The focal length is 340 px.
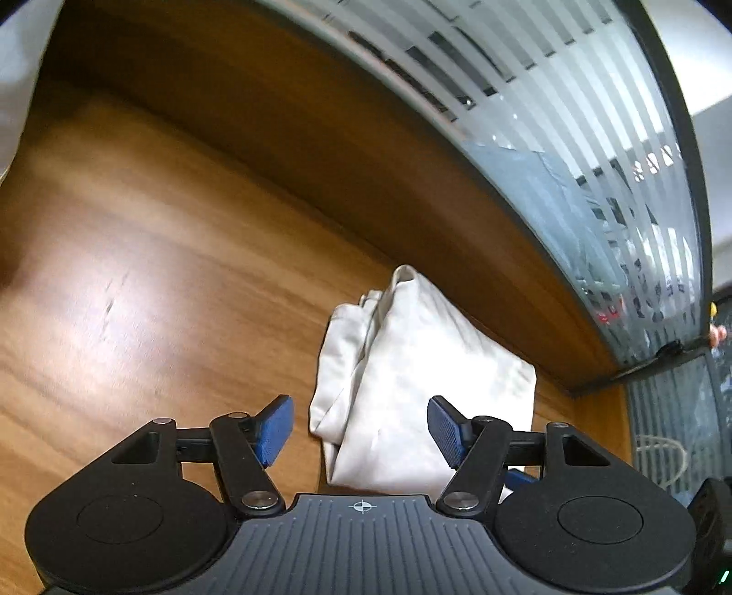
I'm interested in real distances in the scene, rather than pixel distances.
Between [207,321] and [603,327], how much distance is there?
513 mm

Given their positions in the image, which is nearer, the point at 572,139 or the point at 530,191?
the point at 572,139

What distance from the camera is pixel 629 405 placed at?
19.22 inches

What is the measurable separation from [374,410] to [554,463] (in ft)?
0.576

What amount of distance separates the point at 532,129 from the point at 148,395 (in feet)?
1.083

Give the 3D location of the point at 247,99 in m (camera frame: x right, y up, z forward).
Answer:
(-0.093, 0.169, 0.222)

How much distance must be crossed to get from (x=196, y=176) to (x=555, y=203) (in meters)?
0.319

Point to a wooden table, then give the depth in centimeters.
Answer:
(138, 256), 17.8 centimeters

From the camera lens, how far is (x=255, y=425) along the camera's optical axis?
0.308 feet

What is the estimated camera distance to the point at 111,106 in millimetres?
185

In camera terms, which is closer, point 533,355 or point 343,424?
point 343,424

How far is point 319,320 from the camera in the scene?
25.6 cm

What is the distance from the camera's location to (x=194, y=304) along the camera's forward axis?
19.5cm

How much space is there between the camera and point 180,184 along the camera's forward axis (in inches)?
8.40

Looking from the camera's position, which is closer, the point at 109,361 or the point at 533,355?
the point at 109,361

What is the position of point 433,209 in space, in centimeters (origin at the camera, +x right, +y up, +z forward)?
(6.4, 9.5, 30.3)

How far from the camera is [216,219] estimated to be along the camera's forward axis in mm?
226

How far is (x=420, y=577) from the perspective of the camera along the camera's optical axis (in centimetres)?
4.1
